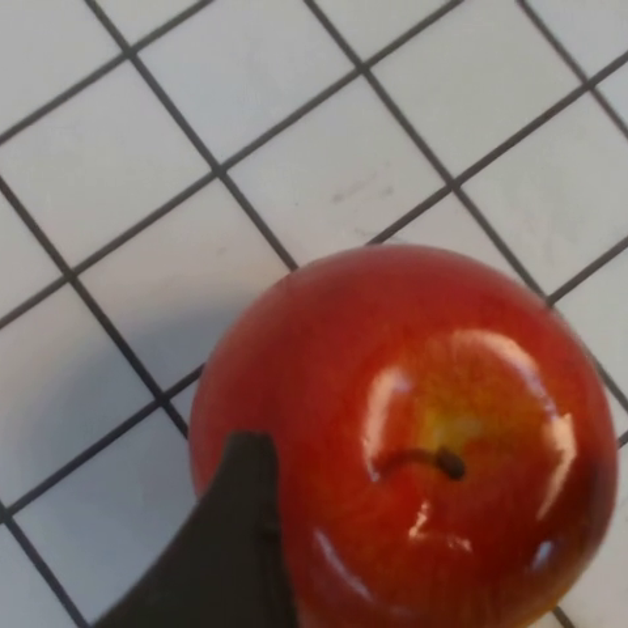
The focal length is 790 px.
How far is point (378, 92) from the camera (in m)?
0.21
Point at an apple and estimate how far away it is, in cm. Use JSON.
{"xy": [432, 406], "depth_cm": 11.5}
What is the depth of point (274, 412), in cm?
11.9
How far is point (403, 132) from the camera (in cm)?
21.1
